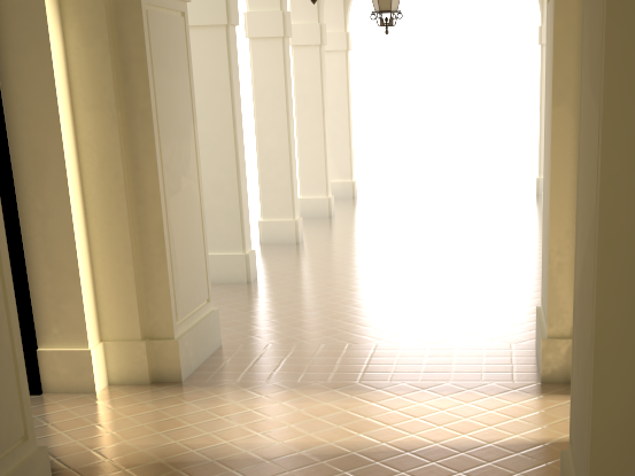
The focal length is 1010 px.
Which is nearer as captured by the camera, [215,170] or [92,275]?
[92,275]

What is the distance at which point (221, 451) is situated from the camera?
789 cm

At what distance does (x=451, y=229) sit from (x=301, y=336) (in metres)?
8.83

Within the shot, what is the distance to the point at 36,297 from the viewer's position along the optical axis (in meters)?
9.69

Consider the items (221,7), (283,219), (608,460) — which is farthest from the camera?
(283,219)

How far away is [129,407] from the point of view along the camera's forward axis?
30.1 feet

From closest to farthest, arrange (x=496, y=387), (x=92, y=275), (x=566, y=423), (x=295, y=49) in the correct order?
(x=566, y=423), (x=496, y=387), (x=92, y=275), (x=295, y=49)

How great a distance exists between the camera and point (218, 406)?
9080 millimetres

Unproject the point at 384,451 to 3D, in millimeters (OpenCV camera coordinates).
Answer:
(511, 1650, 7691)

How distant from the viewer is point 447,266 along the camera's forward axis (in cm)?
1582

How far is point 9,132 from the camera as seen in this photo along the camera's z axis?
9.49 meters

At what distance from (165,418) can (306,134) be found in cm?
1420

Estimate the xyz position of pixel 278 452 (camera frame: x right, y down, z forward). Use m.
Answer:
(-0.32, 1.67, 7.79)

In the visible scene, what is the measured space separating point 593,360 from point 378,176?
91.9 ft

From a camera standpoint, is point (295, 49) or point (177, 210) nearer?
point (177, 210)

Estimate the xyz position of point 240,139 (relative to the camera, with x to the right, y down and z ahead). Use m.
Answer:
(-1.09, -1.37, 15.07)

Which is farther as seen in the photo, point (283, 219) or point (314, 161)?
point (314, 161)

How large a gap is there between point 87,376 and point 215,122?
6036 mm

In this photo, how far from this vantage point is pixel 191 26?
14767mm

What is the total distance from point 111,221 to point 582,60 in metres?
5.31

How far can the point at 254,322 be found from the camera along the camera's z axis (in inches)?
490

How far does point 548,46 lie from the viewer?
32.2 ft

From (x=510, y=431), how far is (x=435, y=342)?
3111 mm
